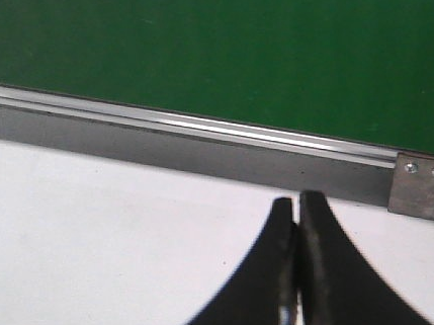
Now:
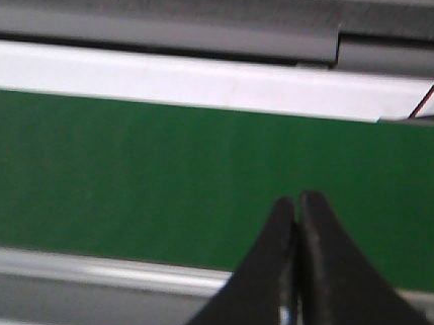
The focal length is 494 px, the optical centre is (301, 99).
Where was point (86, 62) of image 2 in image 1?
out of view
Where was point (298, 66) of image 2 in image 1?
out of view
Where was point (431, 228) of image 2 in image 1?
out of view
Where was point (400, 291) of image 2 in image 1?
out of view
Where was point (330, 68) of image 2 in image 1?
out of view
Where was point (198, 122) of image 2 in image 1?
out of view
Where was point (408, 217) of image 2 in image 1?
out of view
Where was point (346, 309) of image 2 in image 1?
on the gripper
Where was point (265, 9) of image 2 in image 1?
out of view
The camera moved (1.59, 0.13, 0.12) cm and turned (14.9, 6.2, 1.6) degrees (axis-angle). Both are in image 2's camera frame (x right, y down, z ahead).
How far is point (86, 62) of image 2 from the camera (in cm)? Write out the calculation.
In image 1: out of view, so can't triangulate
Depth by eye ≈ 56.1 cm
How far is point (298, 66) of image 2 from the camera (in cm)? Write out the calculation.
In image 1: out of view, so can't triangulate
Depth by eye ≈ 54.7 cm
